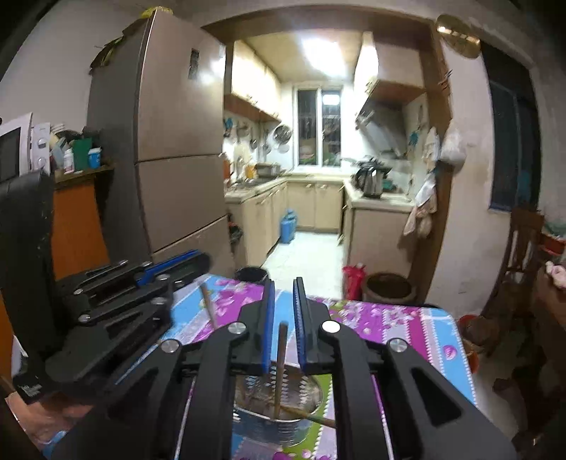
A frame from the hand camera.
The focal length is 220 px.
Question: Estimate depth: the point at column 203, row 129. Use m.
Answer: 0.91 m

Question: From this vantage point, how far off is the point at column 158, row 216, in m?
Answer: 0.74 m

Question: Tell me the distance from the viewpoint to the point at column 289, row 105. Use m.
Answer: 2.97 m

Question: Camera distance of the point at column 218, row 100, in m?
Answer: 0.97 m

